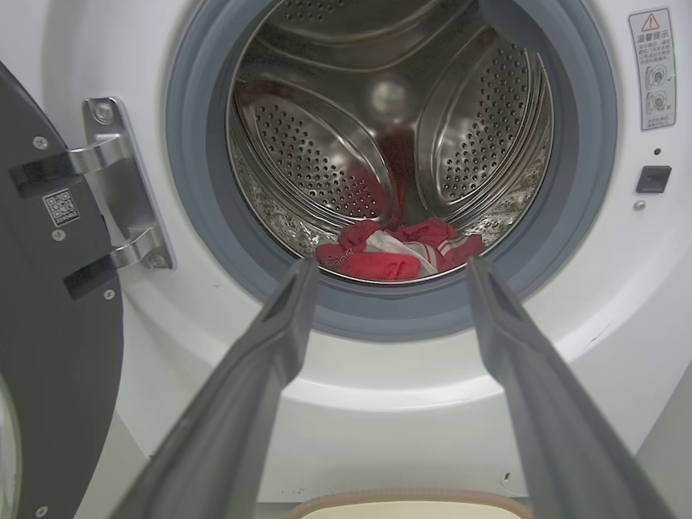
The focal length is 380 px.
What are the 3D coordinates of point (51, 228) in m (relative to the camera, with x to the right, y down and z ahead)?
(-0.184, -0.020, 0.258)

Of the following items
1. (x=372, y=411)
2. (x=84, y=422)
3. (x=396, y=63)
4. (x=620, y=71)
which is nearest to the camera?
(x=620, y=71)

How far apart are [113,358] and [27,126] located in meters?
0.173

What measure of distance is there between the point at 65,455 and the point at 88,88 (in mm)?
259

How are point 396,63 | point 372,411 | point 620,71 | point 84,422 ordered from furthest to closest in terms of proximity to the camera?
point 396,63 → point 372,411 → point 84,422 → point 620,71

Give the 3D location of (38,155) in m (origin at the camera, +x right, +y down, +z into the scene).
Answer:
(-0.184, -0.063, 0.244)

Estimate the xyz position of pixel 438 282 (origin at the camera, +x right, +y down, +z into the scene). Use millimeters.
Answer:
(104, 27, 418)

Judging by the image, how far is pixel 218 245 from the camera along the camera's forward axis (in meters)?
0.338

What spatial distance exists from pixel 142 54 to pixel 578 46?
0.291 metres

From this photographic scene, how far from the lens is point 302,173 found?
2.355 ft

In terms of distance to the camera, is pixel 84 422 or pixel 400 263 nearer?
pixel 84 422

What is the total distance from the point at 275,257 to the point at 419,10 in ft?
1.412

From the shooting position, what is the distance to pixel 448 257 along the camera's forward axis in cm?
49.7

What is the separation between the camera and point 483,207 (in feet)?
2.211

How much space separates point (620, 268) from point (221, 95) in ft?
1.184

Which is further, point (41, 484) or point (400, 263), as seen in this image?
point (400, 263)

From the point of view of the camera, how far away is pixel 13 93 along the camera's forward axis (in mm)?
227

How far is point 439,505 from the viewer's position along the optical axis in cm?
40.2

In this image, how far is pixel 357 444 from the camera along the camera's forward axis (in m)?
0.442

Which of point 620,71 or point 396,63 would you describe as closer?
point 620,71

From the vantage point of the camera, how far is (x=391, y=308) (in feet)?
1.270

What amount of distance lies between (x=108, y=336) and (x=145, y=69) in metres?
0.195

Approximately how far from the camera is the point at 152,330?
37.2 cm
